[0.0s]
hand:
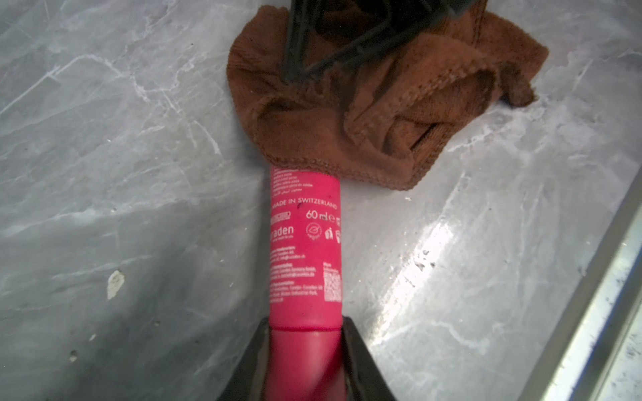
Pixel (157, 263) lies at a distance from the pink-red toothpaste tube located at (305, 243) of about 89mm.
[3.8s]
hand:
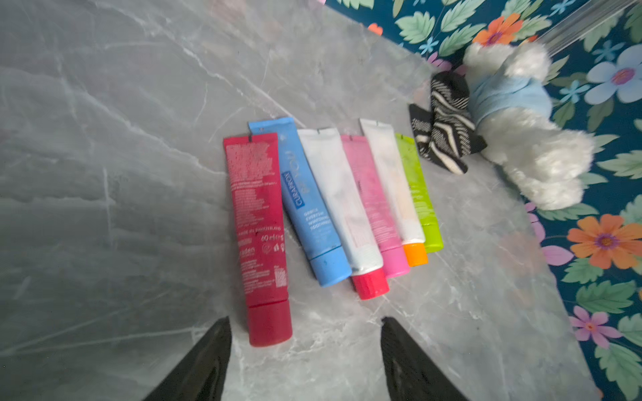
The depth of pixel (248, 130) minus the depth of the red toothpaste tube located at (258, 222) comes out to 43mm.
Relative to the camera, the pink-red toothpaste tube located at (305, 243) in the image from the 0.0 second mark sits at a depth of 91mm.
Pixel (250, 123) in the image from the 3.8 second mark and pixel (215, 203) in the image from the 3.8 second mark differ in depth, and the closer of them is pixel (215, 203) in the image from the 3.8 second mark.
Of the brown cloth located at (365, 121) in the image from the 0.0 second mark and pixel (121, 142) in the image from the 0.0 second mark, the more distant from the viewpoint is pixel (121, 142) in the image from the 0.0 second mark.
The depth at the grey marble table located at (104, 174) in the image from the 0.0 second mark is 133mm.
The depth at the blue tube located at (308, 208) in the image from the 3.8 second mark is 182mm.
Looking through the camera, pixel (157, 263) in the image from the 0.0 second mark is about 123mm away.
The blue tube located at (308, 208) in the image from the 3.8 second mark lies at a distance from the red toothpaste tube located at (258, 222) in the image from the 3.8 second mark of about 42mm.
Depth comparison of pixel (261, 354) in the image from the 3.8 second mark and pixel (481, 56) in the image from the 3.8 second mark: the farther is pixel (481, 56) in the image from the 3.8 second mark.
